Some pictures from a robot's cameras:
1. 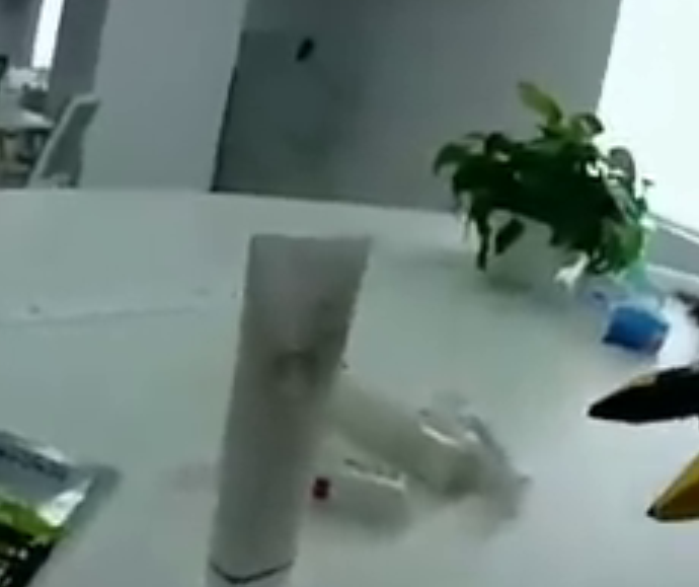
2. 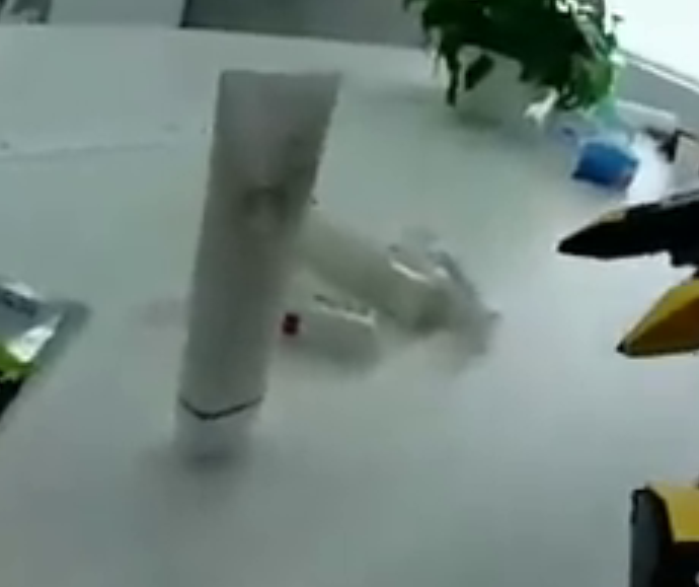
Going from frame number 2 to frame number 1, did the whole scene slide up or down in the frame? Down
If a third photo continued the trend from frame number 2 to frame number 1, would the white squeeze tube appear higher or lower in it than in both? Lower
